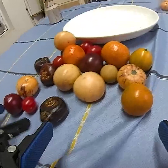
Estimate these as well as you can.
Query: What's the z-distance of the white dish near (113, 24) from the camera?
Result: 33.2 cm
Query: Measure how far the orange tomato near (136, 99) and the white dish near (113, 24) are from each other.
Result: 27.4 cm
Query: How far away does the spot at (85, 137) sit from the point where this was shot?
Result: 15.3 cm
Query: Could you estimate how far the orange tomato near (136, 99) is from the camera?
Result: 13.3 cm
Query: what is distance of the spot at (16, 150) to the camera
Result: 6.8 cm
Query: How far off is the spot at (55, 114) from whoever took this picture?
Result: 17.0 cm
